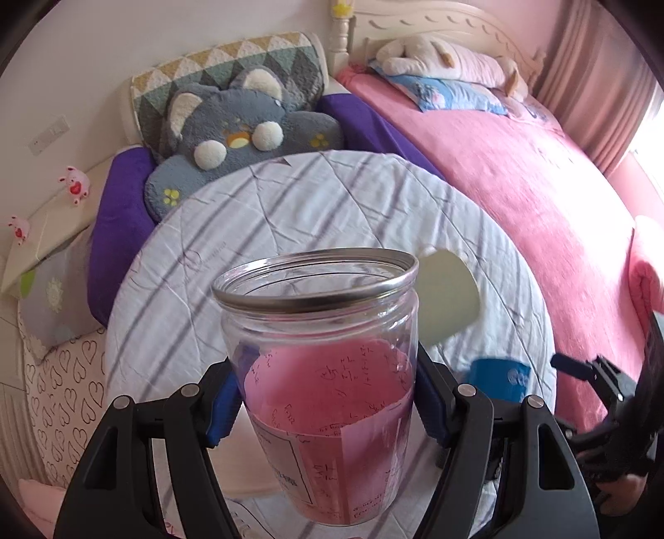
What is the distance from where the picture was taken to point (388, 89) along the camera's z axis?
0.80m

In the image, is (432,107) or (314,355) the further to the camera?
(432,107)

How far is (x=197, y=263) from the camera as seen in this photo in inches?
10.27

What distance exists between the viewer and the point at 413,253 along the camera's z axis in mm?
279

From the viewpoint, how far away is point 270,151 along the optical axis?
706mm

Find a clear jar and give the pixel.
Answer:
[324, 353]

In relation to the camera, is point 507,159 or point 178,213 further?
point 507,159

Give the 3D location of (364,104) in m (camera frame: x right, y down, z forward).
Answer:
(0.125, -0.562, 0.715)

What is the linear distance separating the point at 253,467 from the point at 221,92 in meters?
0.85

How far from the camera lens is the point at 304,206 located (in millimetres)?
303

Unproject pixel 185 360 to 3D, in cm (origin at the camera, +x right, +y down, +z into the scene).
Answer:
(-13.7, 8.5, 21.2)

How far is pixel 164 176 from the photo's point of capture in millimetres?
585

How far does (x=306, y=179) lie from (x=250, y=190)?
0.248 ft

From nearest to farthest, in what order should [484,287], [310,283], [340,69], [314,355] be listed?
[314,355] → [310,283] → [484,287] → [340,69]

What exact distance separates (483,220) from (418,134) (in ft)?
1.63

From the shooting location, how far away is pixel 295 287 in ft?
0.40

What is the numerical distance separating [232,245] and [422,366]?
243 mm

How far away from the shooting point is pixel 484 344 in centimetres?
23.1
